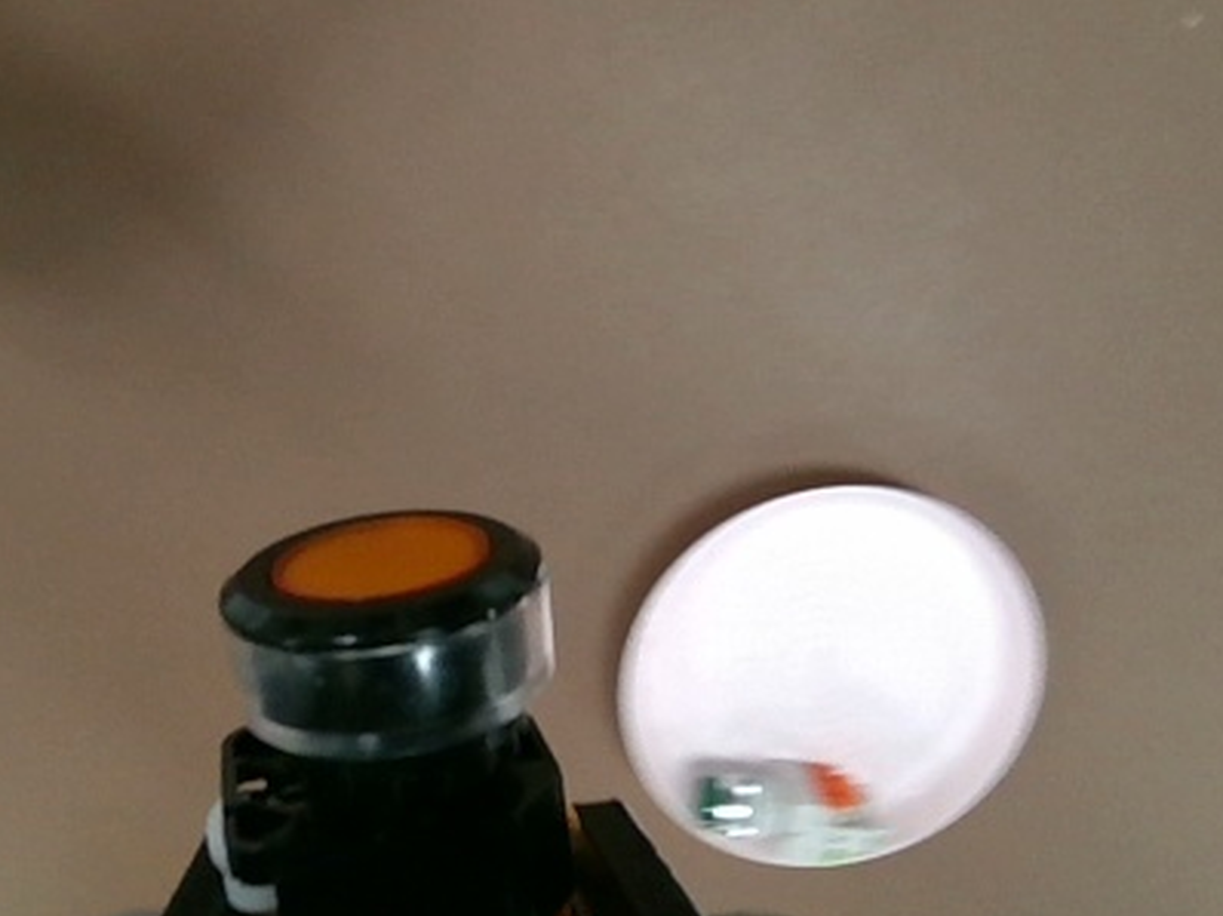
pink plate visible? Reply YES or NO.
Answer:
YES
